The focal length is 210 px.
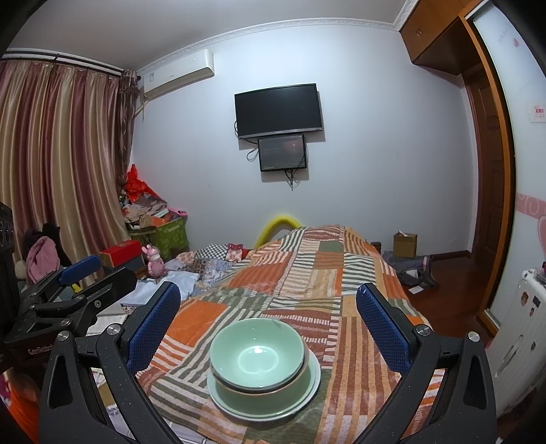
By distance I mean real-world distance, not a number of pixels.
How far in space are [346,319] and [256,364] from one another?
25.9 centimetres

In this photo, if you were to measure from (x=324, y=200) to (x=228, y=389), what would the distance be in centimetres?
170.7

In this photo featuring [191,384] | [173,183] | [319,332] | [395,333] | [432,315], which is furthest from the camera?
[173,183]

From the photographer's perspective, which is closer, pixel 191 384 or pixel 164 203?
pixel 191 384

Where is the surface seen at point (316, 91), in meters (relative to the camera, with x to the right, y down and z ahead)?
(0.413, -1.135, 1.474)

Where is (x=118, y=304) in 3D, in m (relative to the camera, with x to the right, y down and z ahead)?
(-0.648, 0.335, 0.706)

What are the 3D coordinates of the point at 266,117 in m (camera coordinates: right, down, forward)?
(-0.009, -0.923, 1.615)

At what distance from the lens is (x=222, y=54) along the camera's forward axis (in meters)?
1.562

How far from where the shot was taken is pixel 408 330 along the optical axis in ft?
0.226

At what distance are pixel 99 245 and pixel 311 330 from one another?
1900mm

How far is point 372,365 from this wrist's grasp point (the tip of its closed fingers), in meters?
0.325

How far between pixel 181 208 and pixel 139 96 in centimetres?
154.1

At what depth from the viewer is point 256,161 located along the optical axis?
71.01 inches

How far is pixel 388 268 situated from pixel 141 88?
115.12 inches

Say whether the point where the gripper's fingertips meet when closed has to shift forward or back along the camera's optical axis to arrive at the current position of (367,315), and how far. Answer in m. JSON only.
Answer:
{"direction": "back", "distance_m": 0.031}

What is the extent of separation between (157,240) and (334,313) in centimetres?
161.8

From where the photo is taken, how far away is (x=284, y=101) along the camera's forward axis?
1547mm

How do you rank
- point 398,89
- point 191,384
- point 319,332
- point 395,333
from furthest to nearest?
point 398,89
point 319,332
point 191,384
point 395,333

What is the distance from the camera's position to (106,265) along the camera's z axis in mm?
1028

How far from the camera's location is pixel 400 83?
52.08 inches

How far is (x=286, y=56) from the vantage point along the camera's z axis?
1.475 metres

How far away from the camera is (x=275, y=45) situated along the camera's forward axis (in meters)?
1.456

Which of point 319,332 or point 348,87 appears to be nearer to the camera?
point 319,332

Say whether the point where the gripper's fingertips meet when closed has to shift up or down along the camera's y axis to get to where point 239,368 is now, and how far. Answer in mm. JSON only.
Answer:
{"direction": "down", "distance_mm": 196}

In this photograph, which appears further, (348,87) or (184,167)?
(184,167)

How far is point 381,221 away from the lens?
1.715 metres

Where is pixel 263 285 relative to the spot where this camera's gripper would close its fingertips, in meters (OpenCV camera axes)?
(-0.015, 0.154, 0.548)
